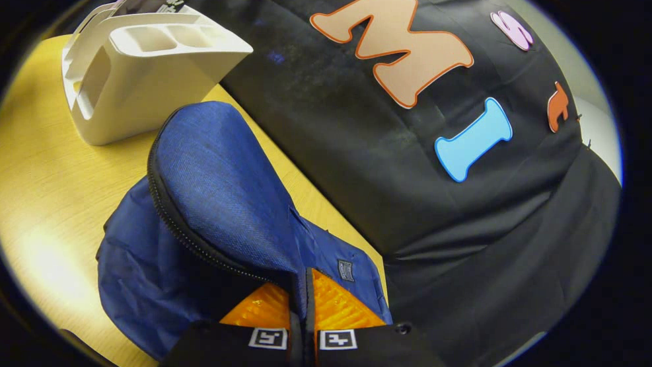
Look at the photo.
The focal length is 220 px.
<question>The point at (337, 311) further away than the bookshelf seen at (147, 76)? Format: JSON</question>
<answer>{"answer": false}</answer>
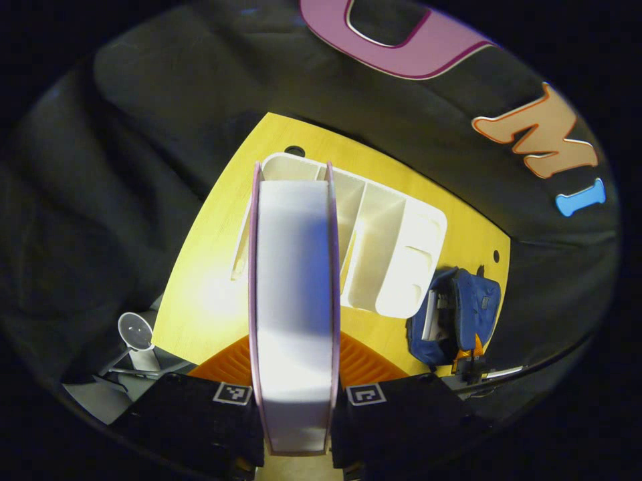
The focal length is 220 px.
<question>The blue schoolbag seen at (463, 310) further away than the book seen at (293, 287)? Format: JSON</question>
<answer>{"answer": true}</answer>
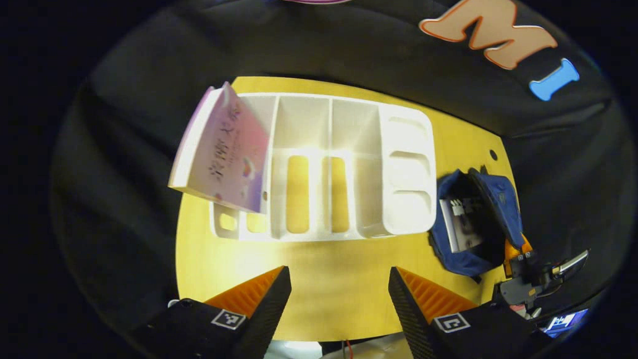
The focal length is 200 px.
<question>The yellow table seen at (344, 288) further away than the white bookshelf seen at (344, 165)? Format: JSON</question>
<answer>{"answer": false}</answer>
